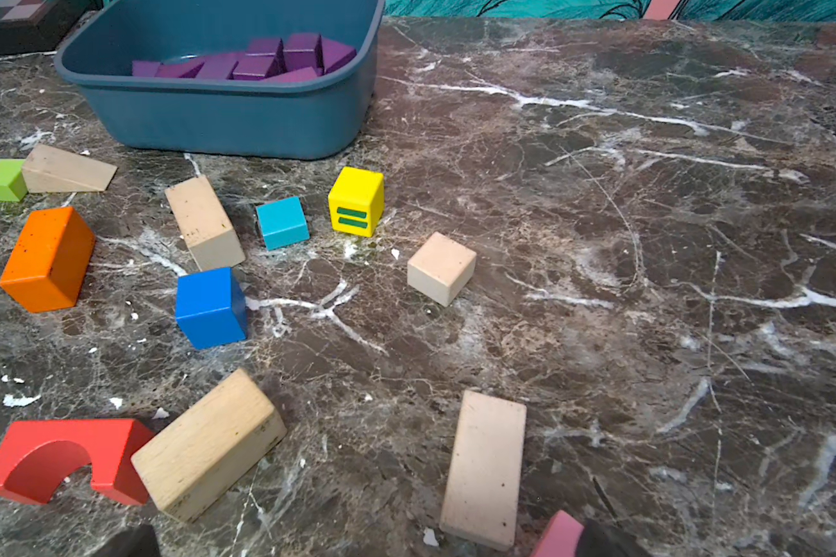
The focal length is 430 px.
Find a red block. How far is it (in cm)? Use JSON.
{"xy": [47, 449], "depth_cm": 19.7}
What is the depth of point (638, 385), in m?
0.22
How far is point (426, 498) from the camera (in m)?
0.20
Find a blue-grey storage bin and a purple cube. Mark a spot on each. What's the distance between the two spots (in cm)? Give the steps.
Blue-grey storage bin: at (179, 19), depth ≈ 41.3 cm
Purple cube: at (256, 67), depth ≈ 36.5 cm
Gap in the image plane ≈ 10.9 cm
Depth gap = 41.3 - 36.5 = 4.8 cm
Distance = √(gap in the image plane² + depth gap²) = √(10.9² + 4.8²) = 11.9 cm
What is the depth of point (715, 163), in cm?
30.6
